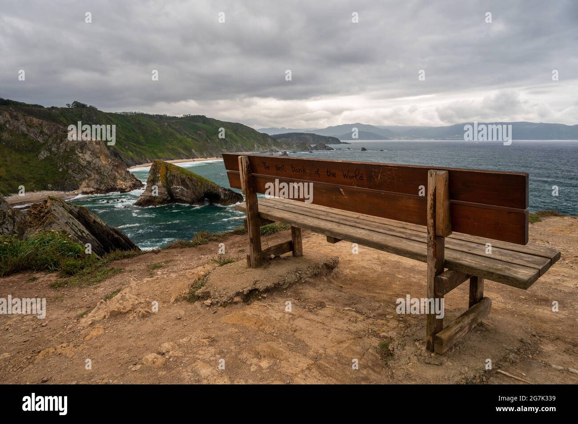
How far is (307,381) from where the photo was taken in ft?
9.91

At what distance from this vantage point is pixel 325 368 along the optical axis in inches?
126

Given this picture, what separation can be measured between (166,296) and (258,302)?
5.74 feet

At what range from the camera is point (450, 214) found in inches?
119

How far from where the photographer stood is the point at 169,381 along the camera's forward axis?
3.09m

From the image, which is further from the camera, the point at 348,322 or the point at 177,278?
the point at 177,278

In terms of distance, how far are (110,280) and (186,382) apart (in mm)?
4458

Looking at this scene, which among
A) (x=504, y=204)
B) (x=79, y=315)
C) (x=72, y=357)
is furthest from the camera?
(x=79, y=315)

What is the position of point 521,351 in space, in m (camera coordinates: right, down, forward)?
(2.44, 1.46, 3.38)

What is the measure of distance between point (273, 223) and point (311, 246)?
8.73 ft

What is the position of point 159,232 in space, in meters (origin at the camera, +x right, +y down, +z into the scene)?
(-8.51, 1.33, 21.27)

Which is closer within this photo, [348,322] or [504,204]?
[504,204]

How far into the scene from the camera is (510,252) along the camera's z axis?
11.1ft

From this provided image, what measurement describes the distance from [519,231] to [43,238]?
9363 mm

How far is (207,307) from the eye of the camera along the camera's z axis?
4.73m

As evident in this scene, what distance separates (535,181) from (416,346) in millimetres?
51648

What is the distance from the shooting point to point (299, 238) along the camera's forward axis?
5938 millimetres

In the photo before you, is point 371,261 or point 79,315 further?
point 371,261

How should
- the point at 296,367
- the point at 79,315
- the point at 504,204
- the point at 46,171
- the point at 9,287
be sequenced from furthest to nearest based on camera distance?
the point at 46,171, the point at 9,287, the point at 79,315, the point at 296,367, the point at 504,204

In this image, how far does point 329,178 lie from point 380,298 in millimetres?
2225

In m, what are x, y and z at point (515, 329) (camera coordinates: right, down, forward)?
(2.65, 1.38, 3.79)

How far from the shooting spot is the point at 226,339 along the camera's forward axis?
12.4 feet

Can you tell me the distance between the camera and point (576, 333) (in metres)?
3.90
